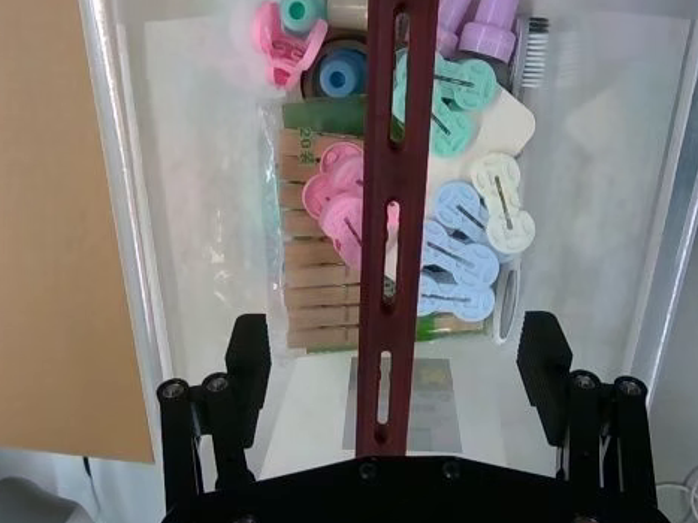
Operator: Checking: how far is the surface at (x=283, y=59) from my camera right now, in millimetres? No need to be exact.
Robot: roughly 307 mm
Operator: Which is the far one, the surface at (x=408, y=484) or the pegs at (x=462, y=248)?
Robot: the pegs at (x=462, y=248)
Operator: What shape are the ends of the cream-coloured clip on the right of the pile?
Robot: Rounded, like circles
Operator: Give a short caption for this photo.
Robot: Gripper above a bin of colourful small items
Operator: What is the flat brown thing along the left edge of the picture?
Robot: It looks like a plain sheet or panel of brown cardboard or board.
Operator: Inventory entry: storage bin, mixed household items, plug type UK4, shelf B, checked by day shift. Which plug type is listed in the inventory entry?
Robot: UK4
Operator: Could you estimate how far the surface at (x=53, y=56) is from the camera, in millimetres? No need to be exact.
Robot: roughly 373 mm
